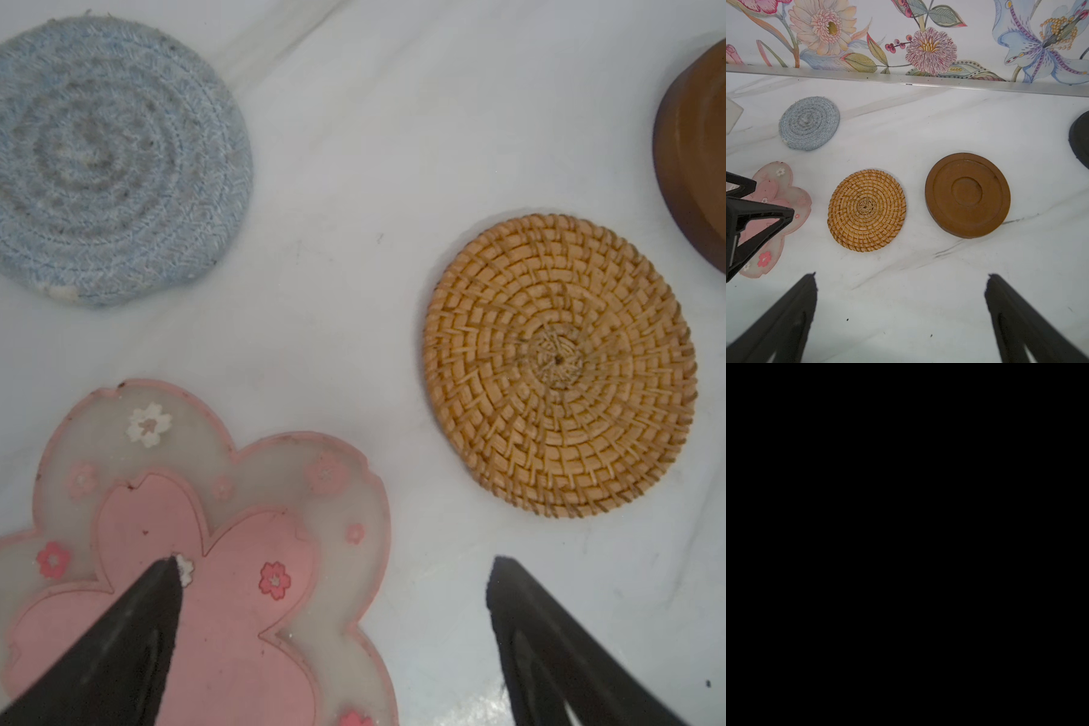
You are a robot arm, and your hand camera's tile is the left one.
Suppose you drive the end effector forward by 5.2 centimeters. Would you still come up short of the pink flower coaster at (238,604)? No.
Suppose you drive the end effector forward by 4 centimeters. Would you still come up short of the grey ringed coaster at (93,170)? Yes.
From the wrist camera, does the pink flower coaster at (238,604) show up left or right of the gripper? Left.
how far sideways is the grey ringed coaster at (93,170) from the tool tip Left: 0.090 meters.
